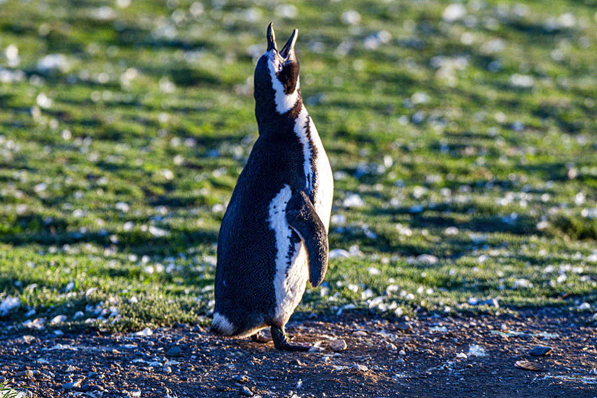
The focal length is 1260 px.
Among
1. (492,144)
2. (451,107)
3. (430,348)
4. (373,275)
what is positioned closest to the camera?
(430,348)

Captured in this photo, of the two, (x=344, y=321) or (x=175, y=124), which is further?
(x=175, y=124)

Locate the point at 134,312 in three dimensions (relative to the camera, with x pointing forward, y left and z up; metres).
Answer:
(13.54, 1.77, -1.23)

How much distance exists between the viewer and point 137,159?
26406 mm

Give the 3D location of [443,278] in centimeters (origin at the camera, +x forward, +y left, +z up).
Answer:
(1661, -192, -105)

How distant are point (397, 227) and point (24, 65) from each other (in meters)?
20.4

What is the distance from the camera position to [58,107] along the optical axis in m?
31.6

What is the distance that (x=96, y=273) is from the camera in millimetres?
16094

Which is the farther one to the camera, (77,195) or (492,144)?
(492,144)

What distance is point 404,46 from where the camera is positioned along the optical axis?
147 feet

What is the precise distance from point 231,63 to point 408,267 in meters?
23.6

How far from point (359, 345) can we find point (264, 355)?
3.27 ft

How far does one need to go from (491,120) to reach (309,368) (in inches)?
889

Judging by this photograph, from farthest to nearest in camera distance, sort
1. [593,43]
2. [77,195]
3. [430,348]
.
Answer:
1. [593,43]
2. [77,195]
3. [430,348]

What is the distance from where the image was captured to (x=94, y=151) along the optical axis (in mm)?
26828

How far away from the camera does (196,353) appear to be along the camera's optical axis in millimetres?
11953

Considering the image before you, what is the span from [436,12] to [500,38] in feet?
15.8

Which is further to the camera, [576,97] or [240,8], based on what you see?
[240,8]

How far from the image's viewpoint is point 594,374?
10.9m

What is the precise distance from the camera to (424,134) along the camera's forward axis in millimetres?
30703

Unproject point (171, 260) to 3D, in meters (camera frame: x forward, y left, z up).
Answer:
(17.98, 1.82, -0.88)

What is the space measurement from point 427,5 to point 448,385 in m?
45.5

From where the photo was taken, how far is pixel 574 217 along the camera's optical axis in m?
21.3
